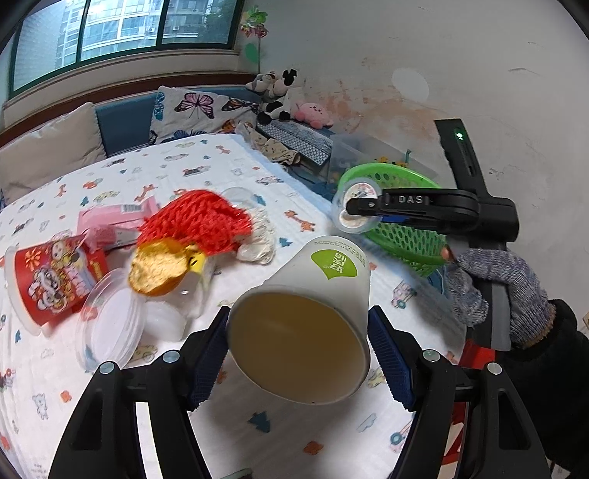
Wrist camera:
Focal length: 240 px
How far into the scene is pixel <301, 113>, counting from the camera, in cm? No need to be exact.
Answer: 118 centimeters
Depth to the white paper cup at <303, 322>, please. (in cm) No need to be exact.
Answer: 8 centimeters
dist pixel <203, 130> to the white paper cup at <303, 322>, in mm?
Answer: 1195 millimeters
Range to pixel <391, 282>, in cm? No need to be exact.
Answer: 28 centimeters
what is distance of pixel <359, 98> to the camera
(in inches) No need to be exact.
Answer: 41 inches
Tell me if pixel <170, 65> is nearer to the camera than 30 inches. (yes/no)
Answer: no
